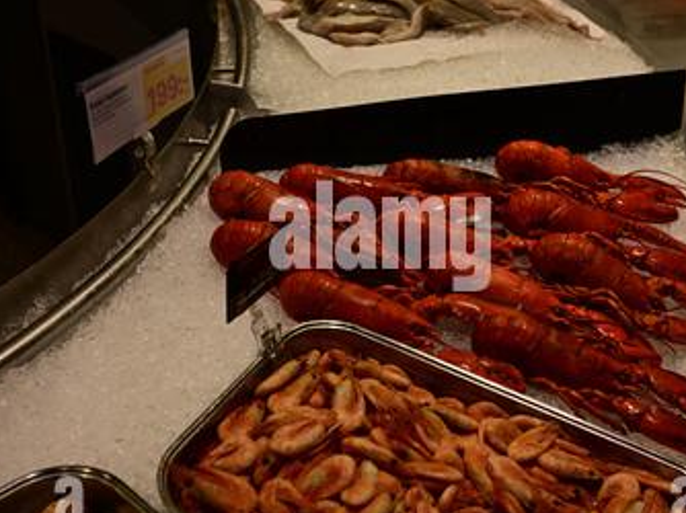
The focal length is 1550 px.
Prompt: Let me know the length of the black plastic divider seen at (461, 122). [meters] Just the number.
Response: 0.47

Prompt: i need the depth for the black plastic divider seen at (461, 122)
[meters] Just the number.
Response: 1.59

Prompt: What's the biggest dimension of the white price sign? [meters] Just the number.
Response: 0.13

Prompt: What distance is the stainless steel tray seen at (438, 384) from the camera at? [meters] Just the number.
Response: 1.25

